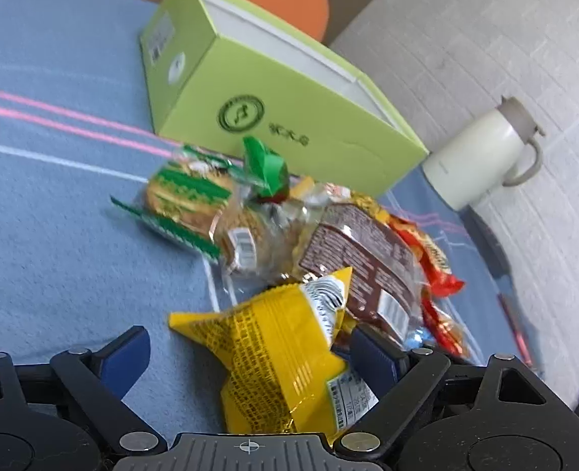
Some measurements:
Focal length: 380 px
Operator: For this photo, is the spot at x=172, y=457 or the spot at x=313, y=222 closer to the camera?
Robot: The spot at x=172, y=457.
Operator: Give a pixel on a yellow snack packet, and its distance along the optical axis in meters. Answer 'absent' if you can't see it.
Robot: x=277, y=357, 0.138 m
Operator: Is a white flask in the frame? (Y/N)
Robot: Y.
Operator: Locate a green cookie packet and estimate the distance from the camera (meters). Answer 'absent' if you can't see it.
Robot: x=181, y=200, 0.189 m
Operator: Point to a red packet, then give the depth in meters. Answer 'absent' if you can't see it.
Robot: x=433, y=261, 0.370 m
